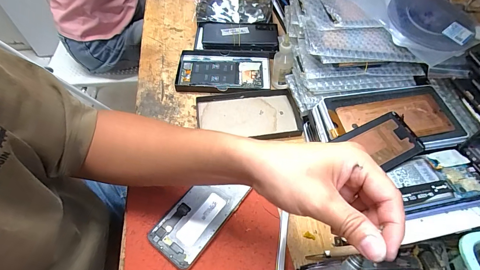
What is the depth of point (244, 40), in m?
0.559
